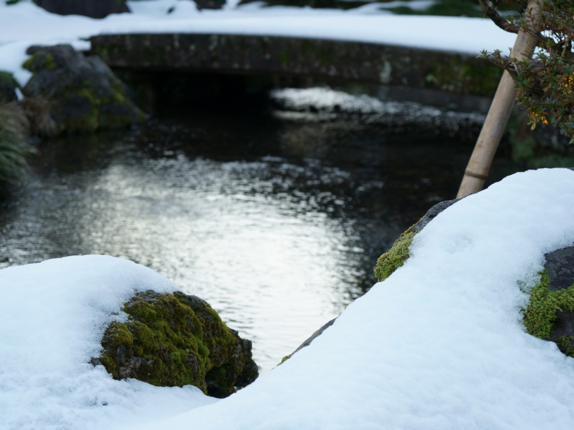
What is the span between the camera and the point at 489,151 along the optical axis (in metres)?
5.15

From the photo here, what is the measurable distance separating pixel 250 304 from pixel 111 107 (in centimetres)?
664

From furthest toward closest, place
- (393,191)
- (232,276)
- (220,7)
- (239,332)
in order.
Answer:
(220,7), (393,191), (232,276), (239,332)

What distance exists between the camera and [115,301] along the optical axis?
3.10 m

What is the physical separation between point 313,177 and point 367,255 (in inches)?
107

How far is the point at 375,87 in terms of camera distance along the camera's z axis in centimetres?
1827

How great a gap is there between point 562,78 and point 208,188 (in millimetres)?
4804

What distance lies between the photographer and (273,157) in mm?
9616

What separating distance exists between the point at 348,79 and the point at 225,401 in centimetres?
838

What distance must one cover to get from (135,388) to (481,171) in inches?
125

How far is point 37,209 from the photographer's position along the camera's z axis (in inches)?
266

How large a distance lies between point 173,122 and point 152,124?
39cm

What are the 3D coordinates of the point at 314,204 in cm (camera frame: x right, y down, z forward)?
(29, -12, 763)

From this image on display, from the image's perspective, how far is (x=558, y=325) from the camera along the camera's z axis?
8.70ft

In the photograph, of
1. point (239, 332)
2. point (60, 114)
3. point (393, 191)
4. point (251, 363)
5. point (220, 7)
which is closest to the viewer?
point (251, 363)

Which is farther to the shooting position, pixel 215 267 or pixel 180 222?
pixel 180 222

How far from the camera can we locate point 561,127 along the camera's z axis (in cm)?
364

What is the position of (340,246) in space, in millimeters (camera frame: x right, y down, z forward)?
(488, 287, 6391)

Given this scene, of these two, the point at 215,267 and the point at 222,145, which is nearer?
the point at 215,267

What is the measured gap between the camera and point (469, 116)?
1412cm

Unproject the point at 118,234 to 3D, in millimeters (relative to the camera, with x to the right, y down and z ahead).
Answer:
(-1508, 174, 6232)

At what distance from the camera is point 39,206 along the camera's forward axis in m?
6.85
